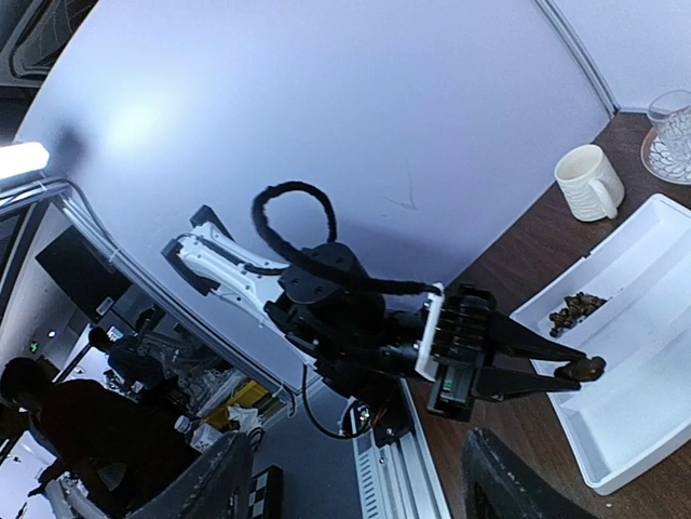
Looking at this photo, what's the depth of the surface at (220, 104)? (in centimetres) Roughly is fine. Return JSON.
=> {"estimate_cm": 60}
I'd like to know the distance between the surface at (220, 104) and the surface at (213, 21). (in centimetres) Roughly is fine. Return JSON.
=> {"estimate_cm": 16}
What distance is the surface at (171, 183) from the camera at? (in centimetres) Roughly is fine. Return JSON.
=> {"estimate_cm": 64}
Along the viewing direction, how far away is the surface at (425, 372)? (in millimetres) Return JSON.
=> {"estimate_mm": 244}
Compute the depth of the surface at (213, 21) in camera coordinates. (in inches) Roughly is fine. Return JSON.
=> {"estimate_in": 21}
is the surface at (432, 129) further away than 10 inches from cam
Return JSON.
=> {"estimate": true}
